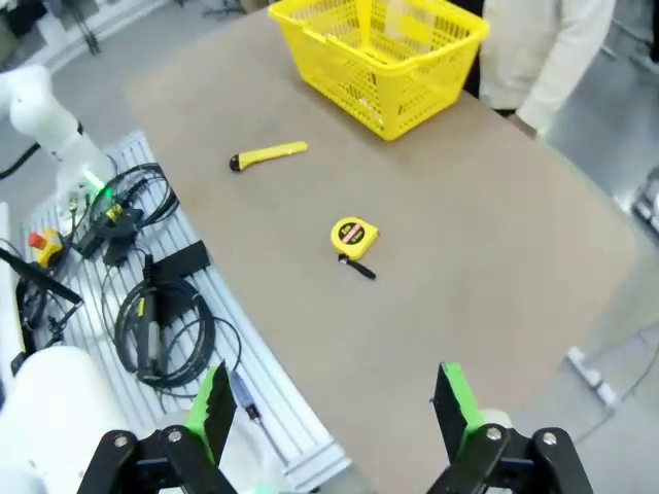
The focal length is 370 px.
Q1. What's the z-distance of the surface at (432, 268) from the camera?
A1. 527 mm

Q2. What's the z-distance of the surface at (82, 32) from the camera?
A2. 2879 mm

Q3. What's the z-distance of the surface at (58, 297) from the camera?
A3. 754 mm

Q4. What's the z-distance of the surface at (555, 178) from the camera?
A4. 571 mm

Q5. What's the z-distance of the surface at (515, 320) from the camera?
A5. 476 mm

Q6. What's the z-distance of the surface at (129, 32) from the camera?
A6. 3086 mm

